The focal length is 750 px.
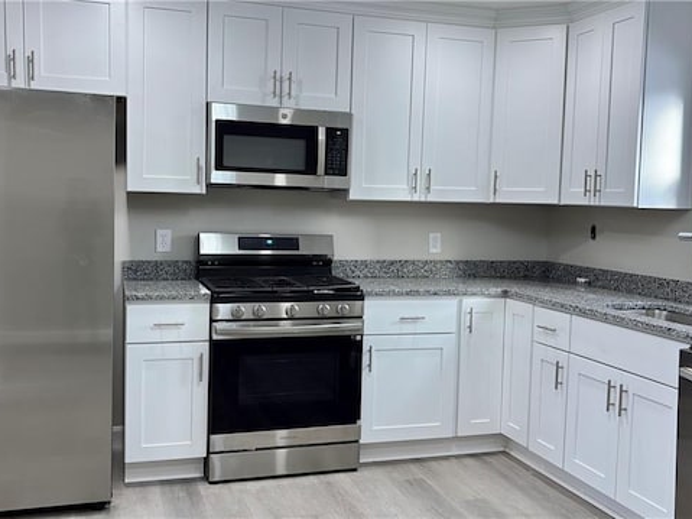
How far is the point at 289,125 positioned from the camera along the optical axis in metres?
3.77

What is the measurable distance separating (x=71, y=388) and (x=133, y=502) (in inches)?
23.8

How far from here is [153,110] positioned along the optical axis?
356 centimetres

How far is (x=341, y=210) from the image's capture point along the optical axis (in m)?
4.26

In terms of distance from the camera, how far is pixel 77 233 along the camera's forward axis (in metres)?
3.05

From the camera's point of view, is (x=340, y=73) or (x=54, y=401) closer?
(x=54, y=401)

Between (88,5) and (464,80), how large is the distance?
6.38 feet

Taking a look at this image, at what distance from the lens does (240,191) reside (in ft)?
13.3

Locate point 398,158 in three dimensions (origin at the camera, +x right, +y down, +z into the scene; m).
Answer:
(0.28, -0.54, 4.02)

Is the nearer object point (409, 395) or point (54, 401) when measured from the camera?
point (54, 401)

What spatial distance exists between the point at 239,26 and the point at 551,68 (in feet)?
5.39

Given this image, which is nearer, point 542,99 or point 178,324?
point 178,324

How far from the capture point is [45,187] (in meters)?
3.00

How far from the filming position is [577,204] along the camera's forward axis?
393 cm

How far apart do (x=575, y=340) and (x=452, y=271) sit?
1.23 meters

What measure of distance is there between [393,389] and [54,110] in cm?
204

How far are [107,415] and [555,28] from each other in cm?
293

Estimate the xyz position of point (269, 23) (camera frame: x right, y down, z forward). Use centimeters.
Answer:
(-38, -116, 372)

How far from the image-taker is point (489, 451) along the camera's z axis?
160 inches

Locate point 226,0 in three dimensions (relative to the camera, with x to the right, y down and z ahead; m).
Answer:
(-0.58, -1.25, 3.64)

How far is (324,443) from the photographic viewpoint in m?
3.67
